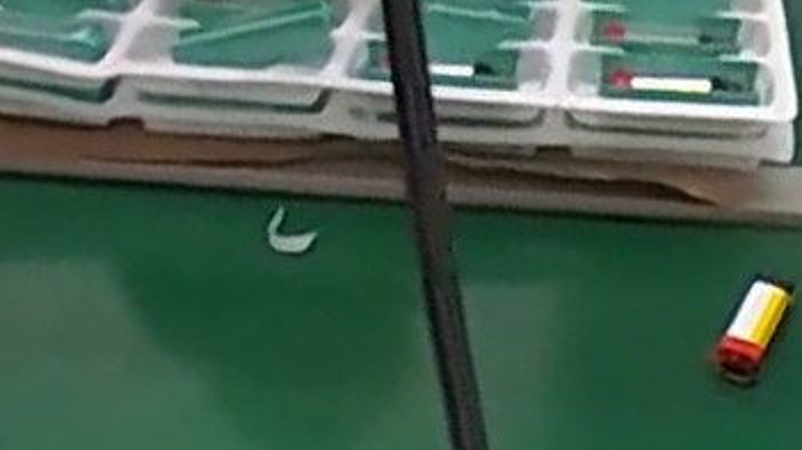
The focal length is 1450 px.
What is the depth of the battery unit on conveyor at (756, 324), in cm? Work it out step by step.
Edges: (777, 280), (727, 380)
Physical size ≈ 4.8 cm
Size in pixels = √((777 − 727)² + (380 − 280)²) = 112 px
Distance from the camera = focal length × physical size / size in pixels = 1450 × 4.8 / 112 = 62.1 cm
